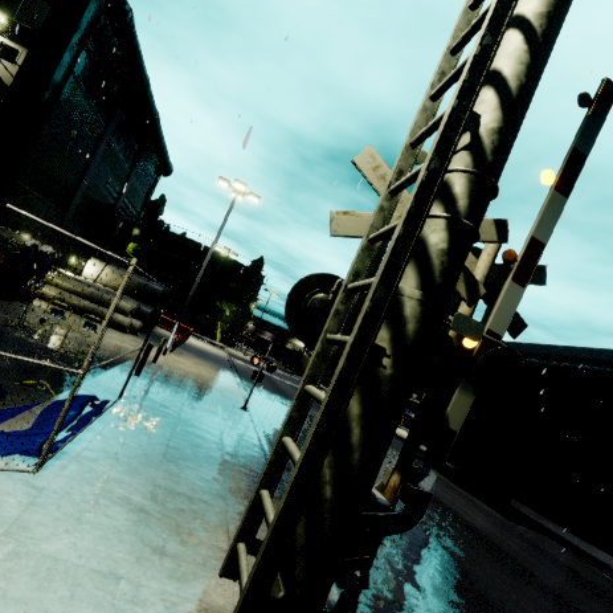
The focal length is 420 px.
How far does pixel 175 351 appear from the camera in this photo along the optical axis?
86.1 ft

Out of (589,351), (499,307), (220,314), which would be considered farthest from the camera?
(220,314)

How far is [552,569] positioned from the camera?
535 inches

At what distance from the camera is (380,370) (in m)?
3.21

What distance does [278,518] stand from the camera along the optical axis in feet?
8.96

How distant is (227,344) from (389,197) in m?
63.2

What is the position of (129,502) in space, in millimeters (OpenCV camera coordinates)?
(-2449, 2713, 5658)

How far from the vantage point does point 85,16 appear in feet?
8.63

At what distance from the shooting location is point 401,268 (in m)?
3.00

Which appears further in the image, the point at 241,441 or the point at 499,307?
the point at 241,441

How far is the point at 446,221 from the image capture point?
334cm

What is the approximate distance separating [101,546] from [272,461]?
255 cm

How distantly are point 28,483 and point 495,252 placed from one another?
634cm

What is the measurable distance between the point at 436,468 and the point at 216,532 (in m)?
24.6

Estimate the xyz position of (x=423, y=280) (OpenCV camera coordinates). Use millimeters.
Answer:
(889, -193, 3284)

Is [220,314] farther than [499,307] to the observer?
Yes

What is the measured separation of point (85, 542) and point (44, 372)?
24.1ft

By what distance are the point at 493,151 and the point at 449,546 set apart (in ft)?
36.7

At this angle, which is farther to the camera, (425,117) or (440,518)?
(440,518)

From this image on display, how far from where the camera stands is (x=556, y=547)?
58.5ft

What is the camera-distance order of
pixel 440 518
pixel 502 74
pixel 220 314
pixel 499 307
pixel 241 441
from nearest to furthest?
pixel 502 74 → pixel 499 307 → pixel 241 441 → pixel 440 518 → pixel 220 314

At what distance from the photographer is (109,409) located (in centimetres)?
925

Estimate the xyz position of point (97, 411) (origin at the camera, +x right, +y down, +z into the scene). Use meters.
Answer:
(-4.38, 2.21, 8.64)
